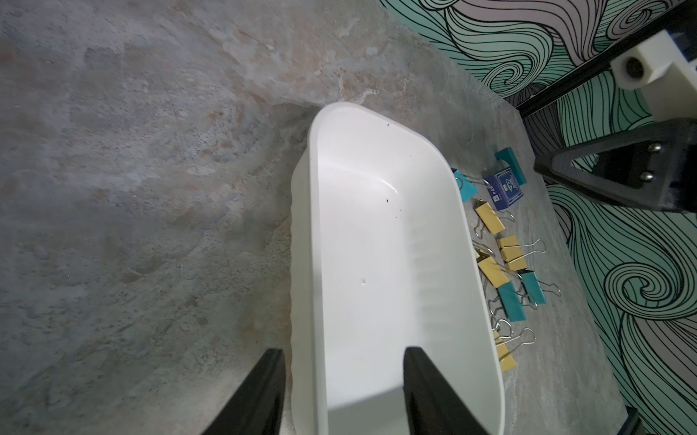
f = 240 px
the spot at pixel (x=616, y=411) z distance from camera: 18.4 in
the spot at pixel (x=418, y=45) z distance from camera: 17.5 in
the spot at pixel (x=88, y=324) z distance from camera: 4.8 in
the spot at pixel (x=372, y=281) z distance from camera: 8.8 in
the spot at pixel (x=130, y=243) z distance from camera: 5.5 in
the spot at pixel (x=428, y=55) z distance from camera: 18.0 in
